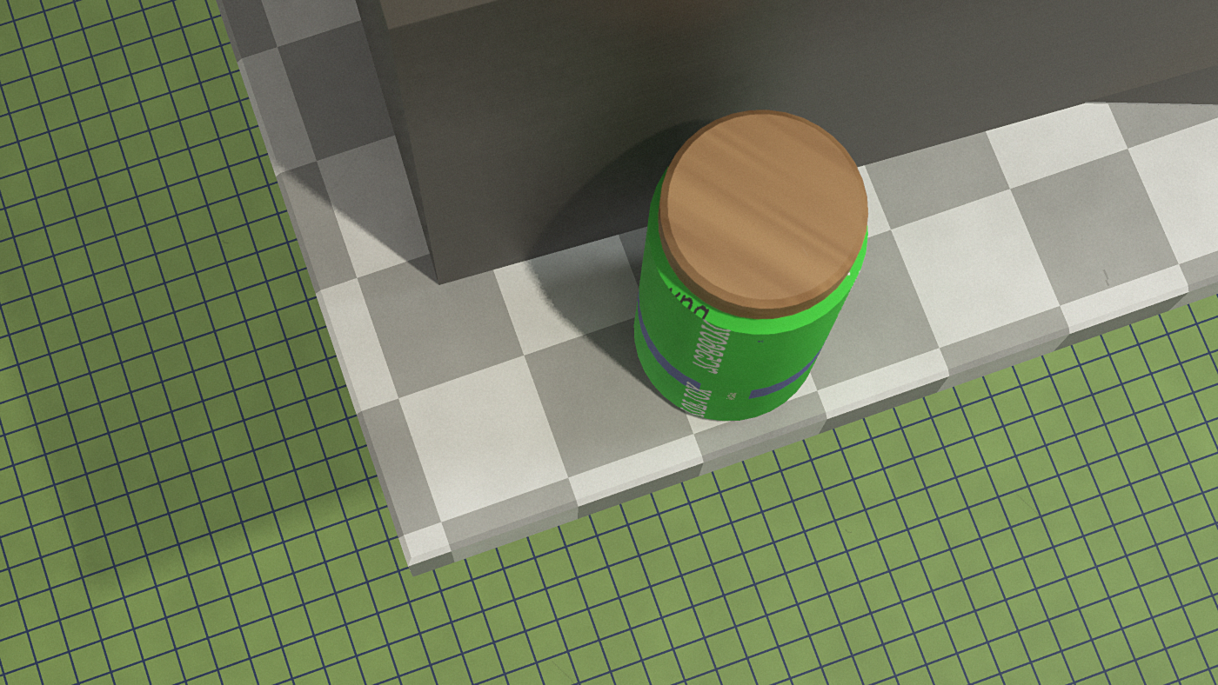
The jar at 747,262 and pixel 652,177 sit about 105 millimetres from each other.
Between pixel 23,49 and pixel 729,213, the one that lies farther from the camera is pixel 23,49.
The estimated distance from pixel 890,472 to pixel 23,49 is 778 millimetres.
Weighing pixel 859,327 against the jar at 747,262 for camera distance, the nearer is the jar at 747,262.
